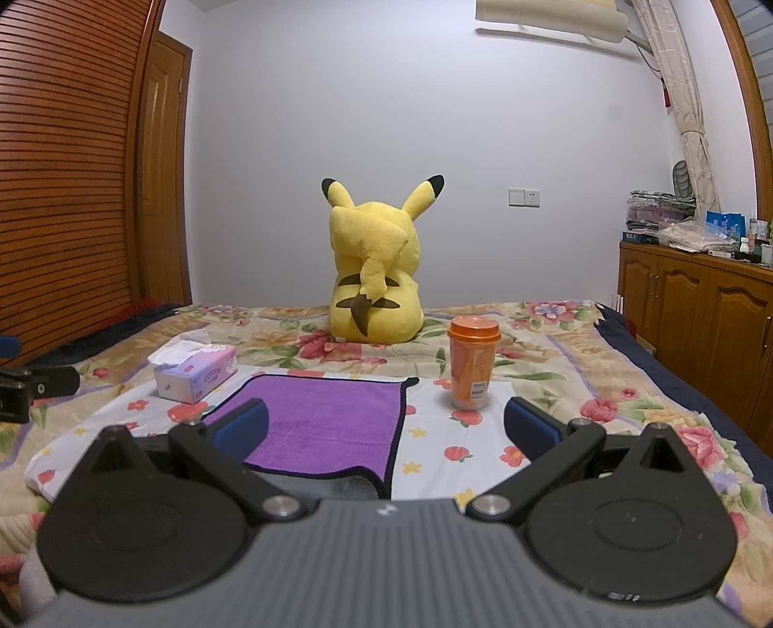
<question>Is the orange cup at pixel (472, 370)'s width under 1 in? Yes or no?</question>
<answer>no</answer>
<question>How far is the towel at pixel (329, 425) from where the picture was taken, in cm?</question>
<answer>48.8</answer>
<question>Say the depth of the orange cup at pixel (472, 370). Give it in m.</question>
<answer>0.514</answer>
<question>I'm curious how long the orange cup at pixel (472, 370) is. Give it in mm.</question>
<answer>147</answer>
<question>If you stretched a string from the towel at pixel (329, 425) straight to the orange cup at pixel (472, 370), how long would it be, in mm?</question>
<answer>223</answer>
